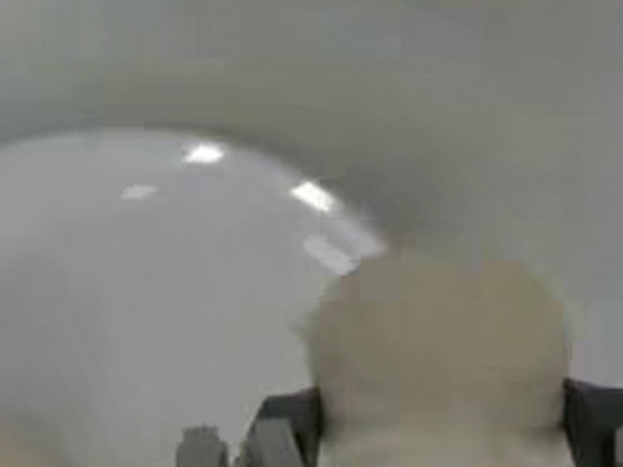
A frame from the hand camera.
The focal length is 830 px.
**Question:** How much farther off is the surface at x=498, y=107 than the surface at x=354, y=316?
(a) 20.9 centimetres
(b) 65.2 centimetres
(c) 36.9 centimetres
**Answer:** (a)

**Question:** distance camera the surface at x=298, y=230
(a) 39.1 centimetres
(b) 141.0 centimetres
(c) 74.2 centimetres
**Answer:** (a)

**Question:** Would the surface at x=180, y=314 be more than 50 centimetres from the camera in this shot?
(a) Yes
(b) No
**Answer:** (b)

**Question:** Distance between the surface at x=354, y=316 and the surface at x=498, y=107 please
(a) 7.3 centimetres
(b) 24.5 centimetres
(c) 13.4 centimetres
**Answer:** (b)

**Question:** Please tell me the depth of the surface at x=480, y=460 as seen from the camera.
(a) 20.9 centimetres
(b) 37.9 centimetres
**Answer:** (a)

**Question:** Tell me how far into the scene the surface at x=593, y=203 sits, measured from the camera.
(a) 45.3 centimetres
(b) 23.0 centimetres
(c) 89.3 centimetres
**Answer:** (a)

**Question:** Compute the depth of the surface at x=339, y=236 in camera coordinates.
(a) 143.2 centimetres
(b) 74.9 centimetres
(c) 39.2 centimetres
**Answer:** (c)

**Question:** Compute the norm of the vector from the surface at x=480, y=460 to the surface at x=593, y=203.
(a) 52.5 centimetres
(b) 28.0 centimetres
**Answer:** (b)

